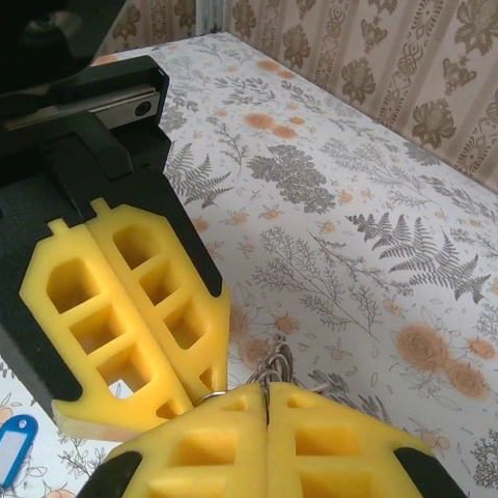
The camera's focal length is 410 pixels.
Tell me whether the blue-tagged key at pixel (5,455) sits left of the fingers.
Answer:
yes
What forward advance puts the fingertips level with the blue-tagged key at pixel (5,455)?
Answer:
Around 10.6cm forward.
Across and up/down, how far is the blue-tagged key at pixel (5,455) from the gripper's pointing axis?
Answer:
Shift 16.2cm left and 15.4cm down.
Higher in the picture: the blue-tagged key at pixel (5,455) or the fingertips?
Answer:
In the picture, the fingertips appear higher than the blue-tagged key at pixel (5,455).
